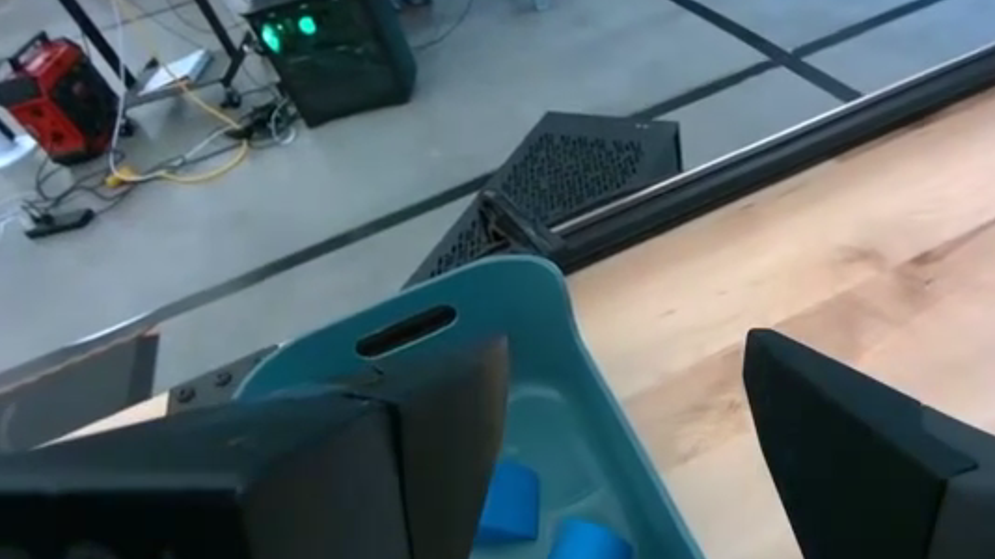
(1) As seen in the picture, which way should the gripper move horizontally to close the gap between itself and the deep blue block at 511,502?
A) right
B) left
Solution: B
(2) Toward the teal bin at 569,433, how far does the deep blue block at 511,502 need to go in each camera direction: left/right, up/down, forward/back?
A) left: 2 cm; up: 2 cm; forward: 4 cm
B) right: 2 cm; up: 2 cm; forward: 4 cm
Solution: B
